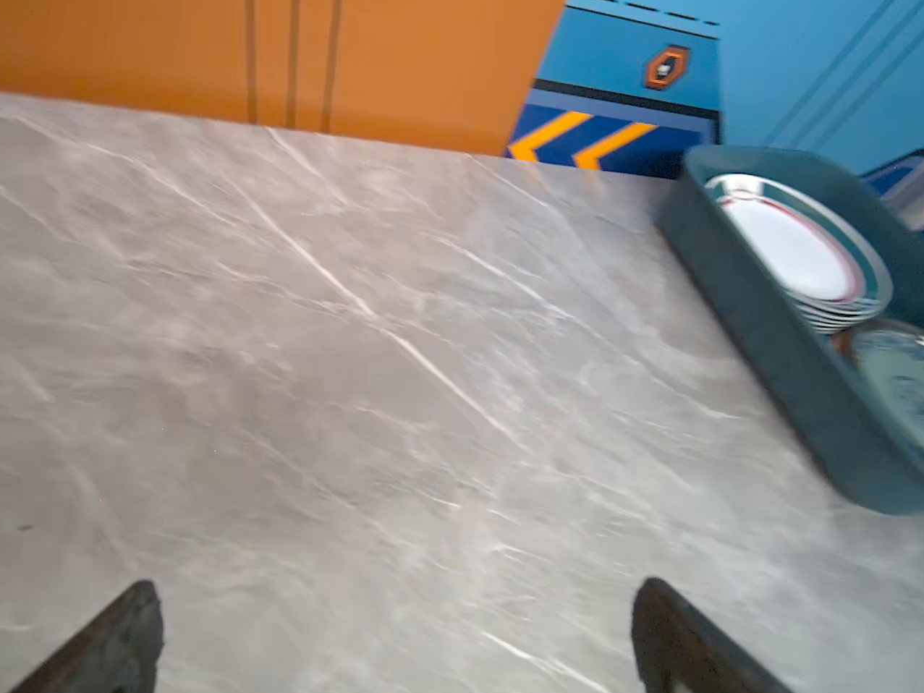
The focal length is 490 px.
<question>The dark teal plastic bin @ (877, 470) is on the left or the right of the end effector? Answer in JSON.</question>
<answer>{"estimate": "right"}</answer>
